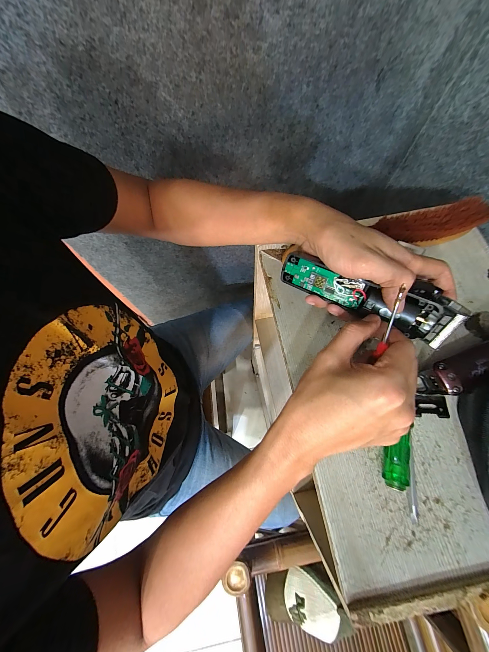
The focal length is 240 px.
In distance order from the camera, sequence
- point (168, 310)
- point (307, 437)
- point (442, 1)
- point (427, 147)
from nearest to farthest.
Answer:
point (307, 437) < point (442, 1) < point (427, 147) < point (168, 310)

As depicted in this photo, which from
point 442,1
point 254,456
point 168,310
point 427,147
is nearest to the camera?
point 254,456

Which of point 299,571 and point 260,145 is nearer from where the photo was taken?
point 260,145

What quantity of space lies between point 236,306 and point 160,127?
1.380 feet

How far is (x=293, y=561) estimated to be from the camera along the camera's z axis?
0.561 m

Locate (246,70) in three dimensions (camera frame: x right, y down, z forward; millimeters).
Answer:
(3, -355, 327)

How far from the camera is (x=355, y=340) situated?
0.207 m

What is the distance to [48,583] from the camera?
0.183m

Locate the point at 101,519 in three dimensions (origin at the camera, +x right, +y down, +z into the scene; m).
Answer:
(-0.141, 0.191, 0.233)

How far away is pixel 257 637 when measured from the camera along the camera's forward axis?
0.599 meters

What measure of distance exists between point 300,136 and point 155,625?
2.244 feet

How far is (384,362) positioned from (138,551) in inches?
13.75

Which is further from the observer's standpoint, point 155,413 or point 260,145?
point 260,145

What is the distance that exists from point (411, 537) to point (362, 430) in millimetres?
132

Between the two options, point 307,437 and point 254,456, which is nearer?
point 307,437

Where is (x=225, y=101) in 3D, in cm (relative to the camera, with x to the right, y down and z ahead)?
(-2.9, -33.6, 35.1)

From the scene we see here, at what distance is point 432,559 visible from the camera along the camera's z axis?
208 mm

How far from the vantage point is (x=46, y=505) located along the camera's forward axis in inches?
7.16

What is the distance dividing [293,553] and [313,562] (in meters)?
0.061

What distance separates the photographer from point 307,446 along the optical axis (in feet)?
0.635

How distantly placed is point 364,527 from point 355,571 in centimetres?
3.4

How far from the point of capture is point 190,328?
60.0 cm

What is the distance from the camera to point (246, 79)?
0.335 m
